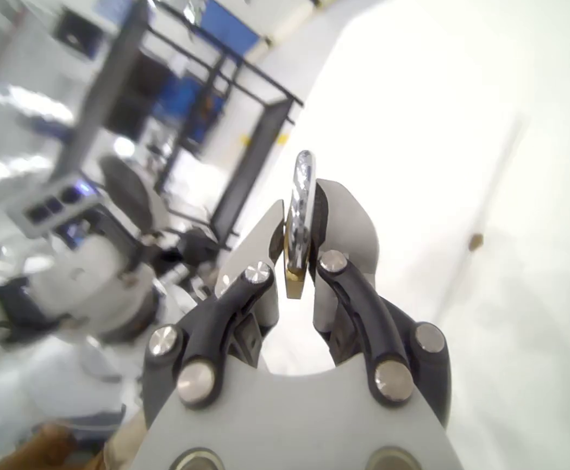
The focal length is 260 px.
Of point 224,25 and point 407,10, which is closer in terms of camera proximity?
point 407,10

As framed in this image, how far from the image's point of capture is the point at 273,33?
3479mm

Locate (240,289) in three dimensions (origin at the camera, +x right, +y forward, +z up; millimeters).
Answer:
(-14, 85, -17)

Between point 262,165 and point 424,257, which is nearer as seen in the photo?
point 424,257

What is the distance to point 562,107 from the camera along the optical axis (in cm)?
15.5

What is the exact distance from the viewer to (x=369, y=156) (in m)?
0.313

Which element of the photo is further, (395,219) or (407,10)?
(407,10)

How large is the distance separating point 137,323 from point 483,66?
38.9 cm

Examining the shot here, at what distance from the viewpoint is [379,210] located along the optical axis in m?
0.277

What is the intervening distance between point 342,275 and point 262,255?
30 mm

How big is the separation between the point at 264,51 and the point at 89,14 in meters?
2.489

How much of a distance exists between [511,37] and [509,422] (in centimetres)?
30.7

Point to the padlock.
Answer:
[304, 174]

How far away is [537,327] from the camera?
5.76 inches

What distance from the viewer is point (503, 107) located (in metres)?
0.190

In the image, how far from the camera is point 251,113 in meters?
3.096

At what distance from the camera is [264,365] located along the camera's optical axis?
352mm

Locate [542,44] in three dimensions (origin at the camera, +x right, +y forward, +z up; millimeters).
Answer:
(214, 171, 156)
